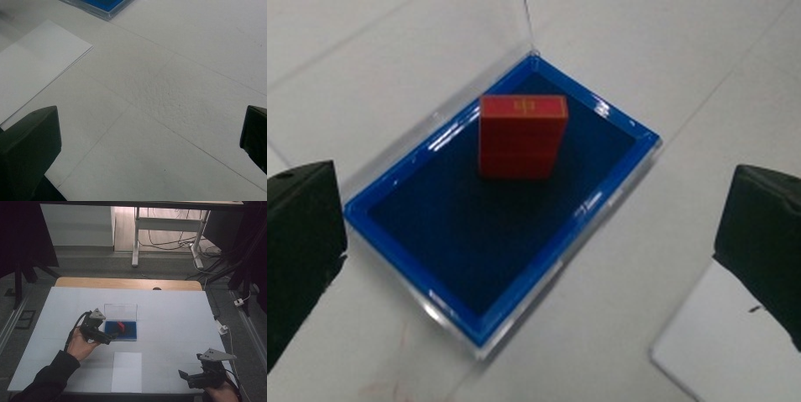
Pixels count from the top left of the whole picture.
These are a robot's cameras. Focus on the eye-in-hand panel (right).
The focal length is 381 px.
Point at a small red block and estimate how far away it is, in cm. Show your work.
Pixel: (523, 134)
Opposite edges: (479, 136), (562, 136)
Apparent size = 562 − 479 = 83 px
Real size ≈ 3.1 cm
Distance from the camera = focal length × real size ÷ apparent size = 381 × 3.1 ÷ 83 = 14.2 cm
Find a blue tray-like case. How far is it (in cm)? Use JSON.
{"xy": [450, 264], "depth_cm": 15.4}
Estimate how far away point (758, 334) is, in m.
0.163
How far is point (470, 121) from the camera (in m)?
0.186
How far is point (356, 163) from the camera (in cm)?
18.9
